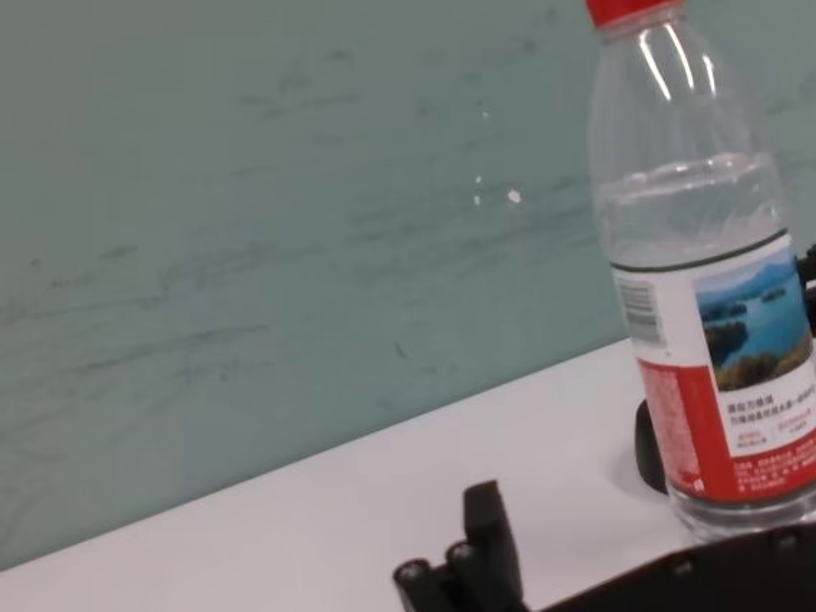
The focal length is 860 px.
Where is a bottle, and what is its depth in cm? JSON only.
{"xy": [684, 178], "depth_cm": 28.3}
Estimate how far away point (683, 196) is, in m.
0.283
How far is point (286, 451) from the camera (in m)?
0.565
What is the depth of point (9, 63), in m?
0.482
